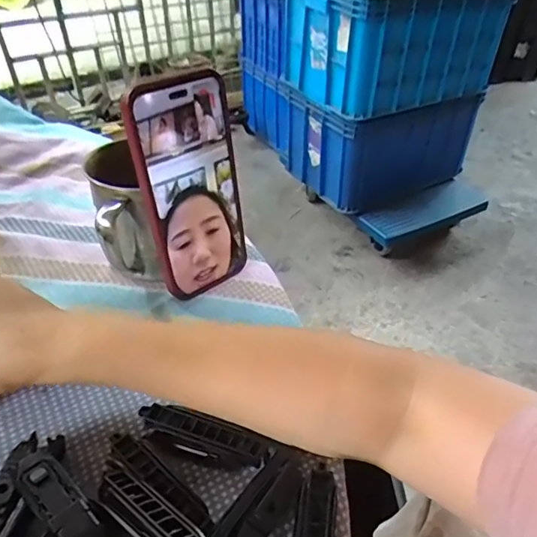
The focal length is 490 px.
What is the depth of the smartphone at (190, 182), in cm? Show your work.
Edges: (167, 73), (217, 286)
Actual size across the view ≈ 16.3 cm
Apparent size = √((217 − 167)² + (286 − 73)²) = 219 px
Depth = focal length × actual size / apparent size = 490 × 16.3 / 219 = 36.5 cm
